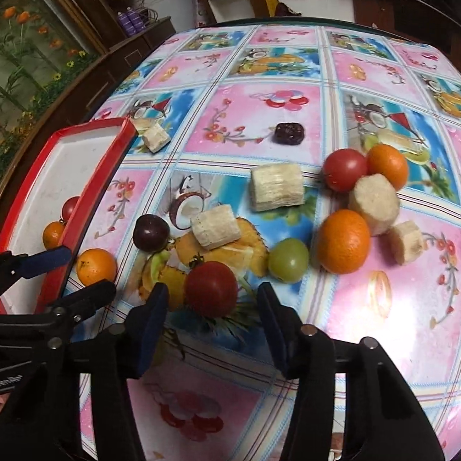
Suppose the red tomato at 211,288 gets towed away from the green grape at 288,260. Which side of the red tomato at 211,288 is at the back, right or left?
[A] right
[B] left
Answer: [A]
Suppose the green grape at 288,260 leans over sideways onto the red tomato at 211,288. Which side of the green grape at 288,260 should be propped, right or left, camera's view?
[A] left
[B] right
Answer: [A]
